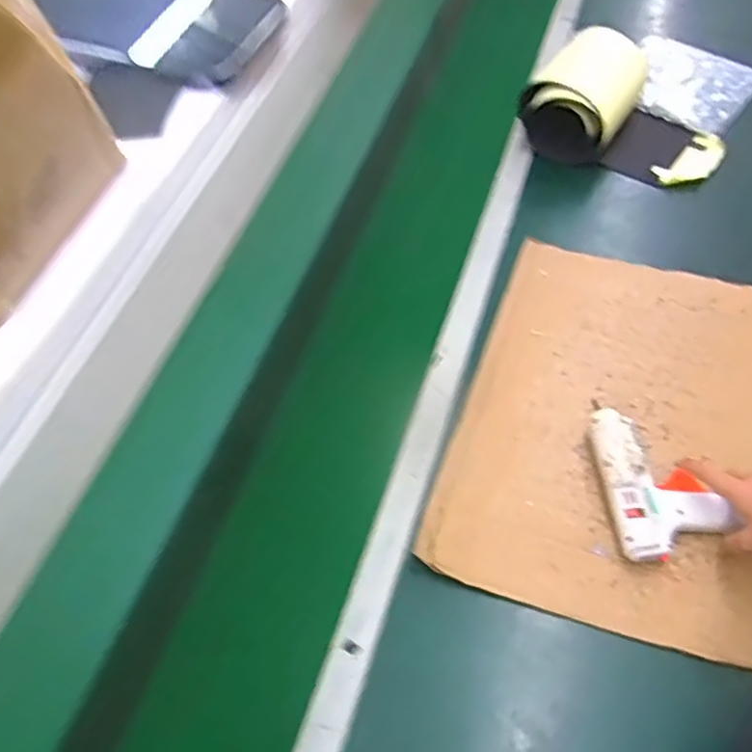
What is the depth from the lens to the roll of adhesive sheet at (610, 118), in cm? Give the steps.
Edge pixels: (569, 40), (708, 179)
Actual size across the line of sight: about 30.6 cm
Apparent size = sqrt((708 - 569)^2 + (179 - 40)^2) = 197 px
Focal length: about 650 px
Distance = focal length * actual size / apparent size = 650 * 30.6 / 197 = 101.0 cm
